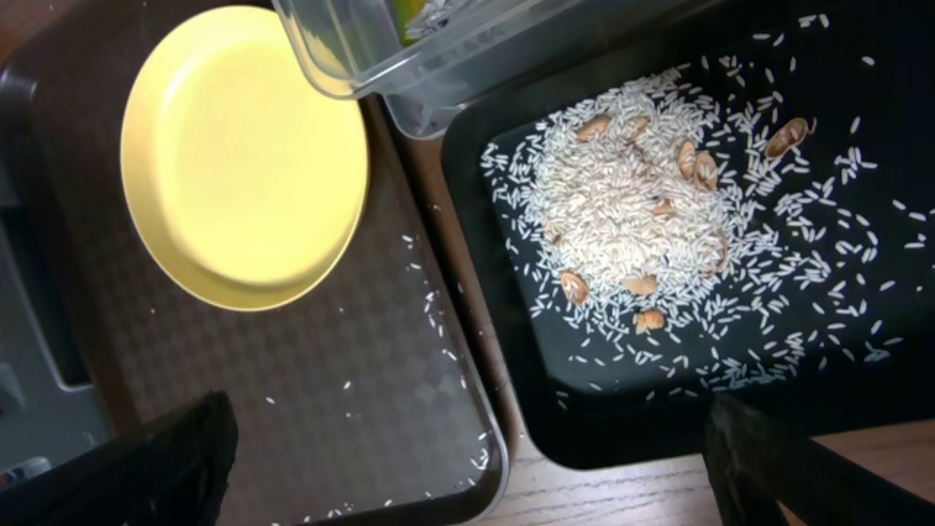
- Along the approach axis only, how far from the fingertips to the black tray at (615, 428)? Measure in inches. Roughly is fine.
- 5 in in the pointing direction.
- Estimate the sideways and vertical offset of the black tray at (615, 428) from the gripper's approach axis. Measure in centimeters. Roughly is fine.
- Shift 8 cm to the right and 12 cm down.
